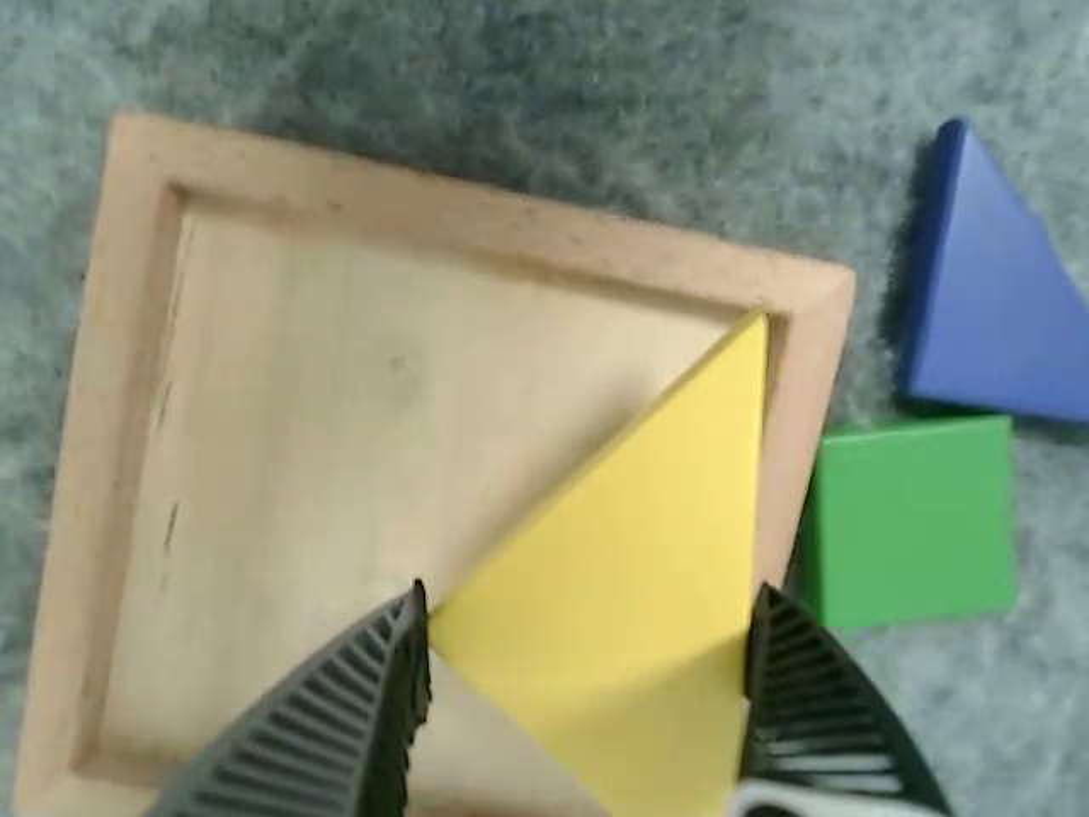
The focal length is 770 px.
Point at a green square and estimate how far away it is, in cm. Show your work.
Position in the image: (911, 519)
Opposite edges: (802, 524), (1011, 519)
Size in pixels = sqrt((1011 - 802)**2 + (524 - 519)**2) = 209 px
Real size ~ 3.8 cm
Distance = focal length * real size / size in pixels = 770 * 3.8 / 209 = 14.0 cm
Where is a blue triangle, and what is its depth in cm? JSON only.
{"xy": [996, 307], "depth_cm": 13.2}
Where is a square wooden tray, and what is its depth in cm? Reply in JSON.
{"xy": [478, 211], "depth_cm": 12.5}
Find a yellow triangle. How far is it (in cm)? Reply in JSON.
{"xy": [664, 513], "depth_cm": 10.3}
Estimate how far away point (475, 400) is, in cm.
13.5
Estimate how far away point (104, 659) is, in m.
0.142
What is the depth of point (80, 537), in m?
0.132
